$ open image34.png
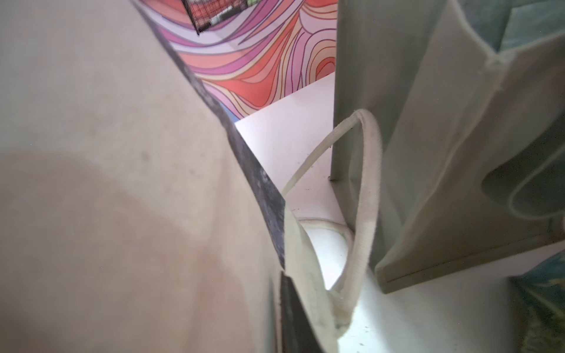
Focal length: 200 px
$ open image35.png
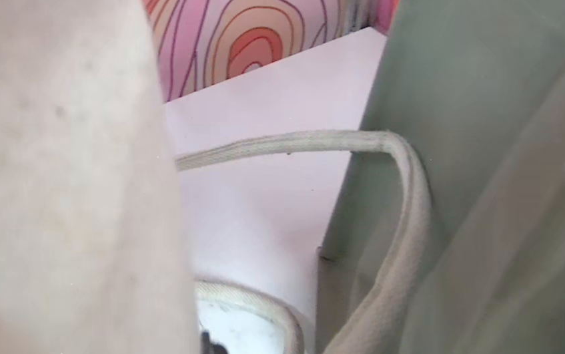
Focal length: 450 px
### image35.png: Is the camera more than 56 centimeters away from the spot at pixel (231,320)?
No

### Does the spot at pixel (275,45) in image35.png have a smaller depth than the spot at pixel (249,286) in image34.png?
No

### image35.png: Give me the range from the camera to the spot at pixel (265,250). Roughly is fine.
About 44 centimeters

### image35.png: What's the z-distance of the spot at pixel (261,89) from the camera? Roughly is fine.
About 60 centimeters

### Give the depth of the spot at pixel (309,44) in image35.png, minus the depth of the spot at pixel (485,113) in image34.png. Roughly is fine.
65 centimeters

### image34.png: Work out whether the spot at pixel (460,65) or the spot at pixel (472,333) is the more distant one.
The spot at pixel (472,333)

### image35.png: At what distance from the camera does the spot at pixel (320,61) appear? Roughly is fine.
About 64 centimeters

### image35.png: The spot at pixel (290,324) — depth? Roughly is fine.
About 35 centimeters

